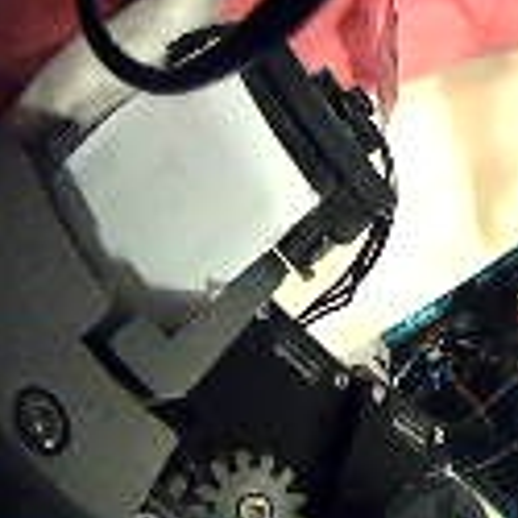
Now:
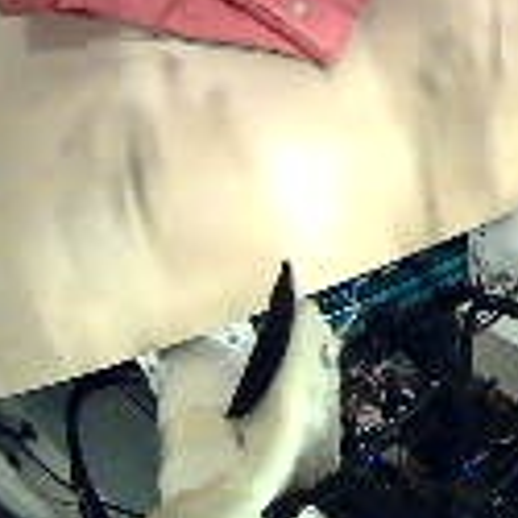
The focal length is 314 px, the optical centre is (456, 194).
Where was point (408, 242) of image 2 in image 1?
[498, 250]
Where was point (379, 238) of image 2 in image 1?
[478, 254]
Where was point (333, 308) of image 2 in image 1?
hidden
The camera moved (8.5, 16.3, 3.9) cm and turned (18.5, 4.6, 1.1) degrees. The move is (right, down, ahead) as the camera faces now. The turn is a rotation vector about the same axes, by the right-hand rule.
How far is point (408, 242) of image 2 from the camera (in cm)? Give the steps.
Same point in image 1: (498, 250)
Lens distortion: small
Without the rotation = (498, 250) rotated by (-18.5, -4.6, -1.1) degrees = (478, 364)
Shift in y = 364 − 242 = 122 px
Pixels from centre = 364 − 194 = 170 px
Depth = (focal length × move down − pixels from centre × move ahead) ÷ shift = (314 × 16.3 − 170 × 3.9) ÷ 122 = (5118.2 − 663) ÷ 122 = 4455.2 ÷ 122 = 36.5 cm
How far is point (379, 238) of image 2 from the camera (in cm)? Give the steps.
Same point in image 1: (478, 254)
Lens distortion: small
Without the rotation = (478, 254) rotated by (-18.5, -4.6, -1.1) degrees = (456, 370)
Shift in y = 370 − 238 = 132 px
Pixels from centre = 370 − 194 = 176 px
Depth = (focal length × move down − pixels from centre × move ahead) ÷ shift = (314 × 16.3 − 176 × 3.9) ÷ 132 = (5118.2 − 686.4) ÷ 132 = 4431.8 ÷ 132 = 33.6 cm
